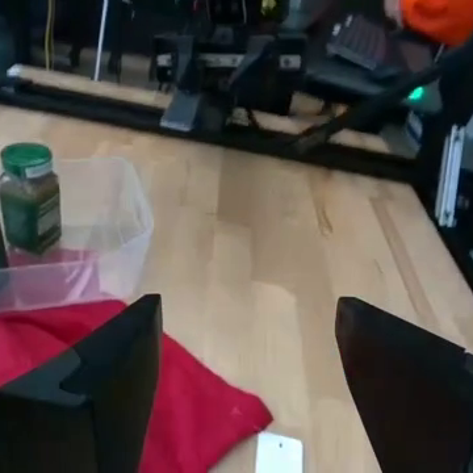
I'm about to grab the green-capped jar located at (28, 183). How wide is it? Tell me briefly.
5.3 centimetres or so.

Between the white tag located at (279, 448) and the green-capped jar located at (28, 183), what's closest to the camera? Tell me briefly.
Looks like the white tag.

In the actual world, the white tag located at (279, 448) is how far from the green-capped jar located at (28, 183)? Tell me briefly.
My estimate is 30.8 centimetres.

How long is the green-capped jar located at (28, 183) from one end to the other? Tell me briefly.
I'd put the green-capped jar located at (28, 183) at 10.6 centimetres.

